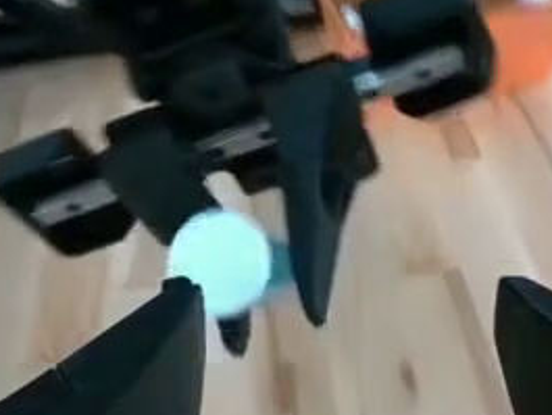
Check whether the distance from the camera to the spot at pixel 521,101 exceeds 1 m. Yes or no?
no

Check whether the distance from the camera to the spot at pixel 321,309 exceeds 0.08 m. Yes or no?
yes

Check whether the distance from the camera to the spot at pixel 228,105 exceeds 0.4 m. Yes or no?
no

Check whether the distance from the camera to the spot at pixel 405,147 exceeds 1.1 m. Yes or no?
no

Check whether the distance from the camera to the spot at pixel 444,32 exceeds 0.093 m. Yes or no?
yes

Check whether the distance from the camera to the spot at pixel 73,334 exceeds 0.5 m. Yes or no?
no

